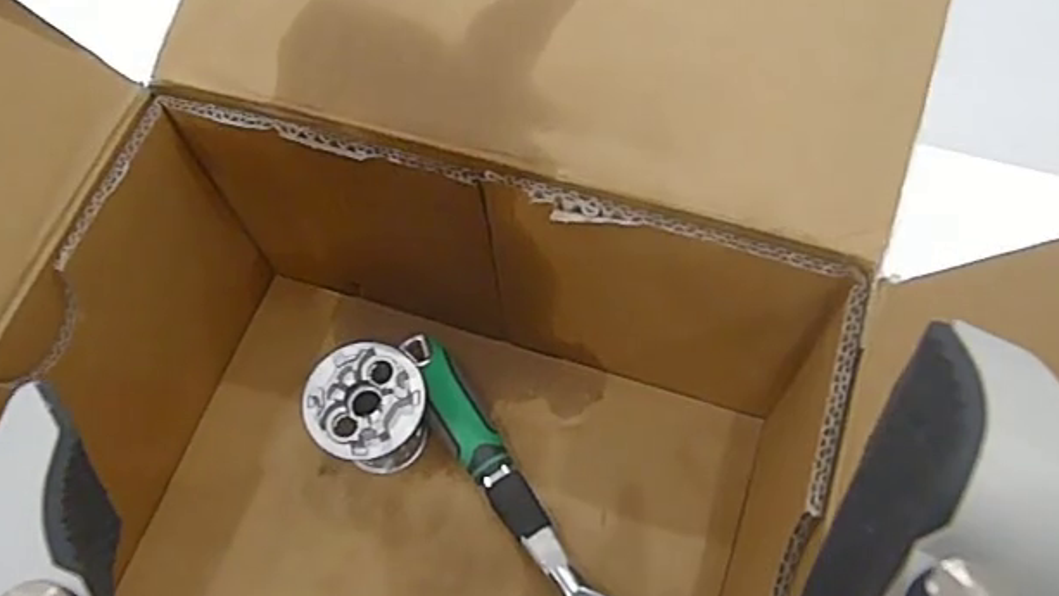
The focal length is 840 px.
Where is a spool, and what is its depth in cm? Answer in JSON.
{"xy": [363, 408], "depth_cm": 39.9}
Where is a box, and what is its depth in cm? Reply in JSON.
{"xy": [593, 142], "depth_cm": 30.9}
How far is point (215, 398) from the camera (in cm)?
45.6
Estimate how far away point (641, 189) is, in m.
0.303
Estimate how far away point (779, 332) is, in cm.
34.3
